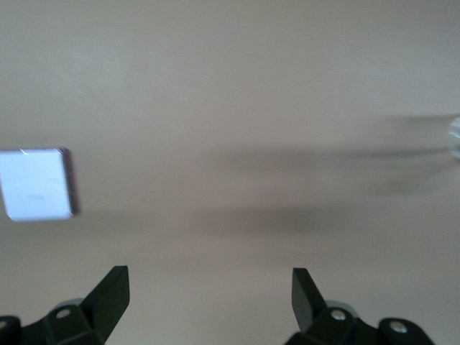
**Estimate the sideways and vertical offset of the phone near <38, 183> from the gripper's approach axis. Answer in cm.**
left by 22cm, up by 3cm

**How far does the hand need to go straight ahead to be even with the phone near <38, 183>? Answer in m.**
approx. 0.18m

